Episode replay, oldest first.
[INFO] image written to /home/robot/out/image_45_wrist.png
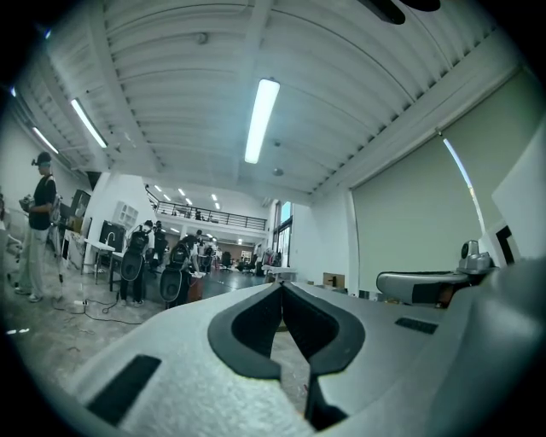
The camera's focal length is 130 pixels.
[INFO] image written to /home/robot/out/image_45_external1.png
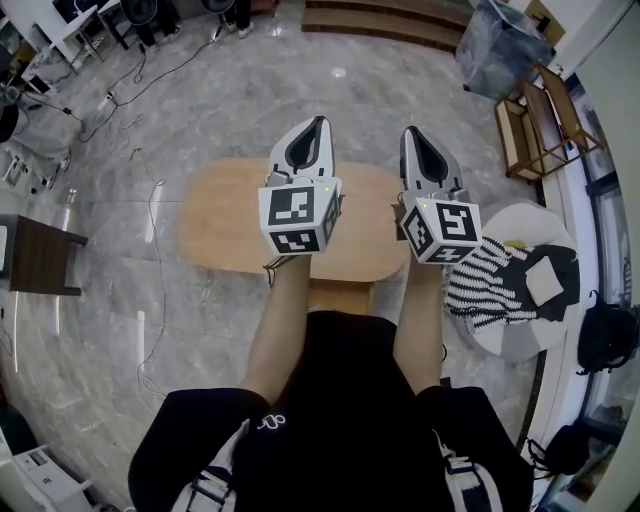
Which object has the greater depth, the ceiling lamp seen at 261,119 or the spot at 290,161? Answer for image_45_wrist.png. The spot at 290,161
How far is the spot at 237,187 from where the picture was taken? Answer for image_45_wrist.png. 2.7 m
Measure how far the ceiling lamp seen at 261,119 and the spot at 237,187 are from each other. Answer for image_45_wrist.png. 1.7 m
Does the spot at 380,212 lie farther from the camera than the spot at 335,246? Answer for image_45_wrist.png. No
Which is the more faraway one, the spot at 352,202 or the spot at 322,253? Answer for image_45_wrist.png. The spot at 322,253
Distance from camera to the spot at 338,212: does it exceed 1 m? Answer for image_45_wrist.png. Yes
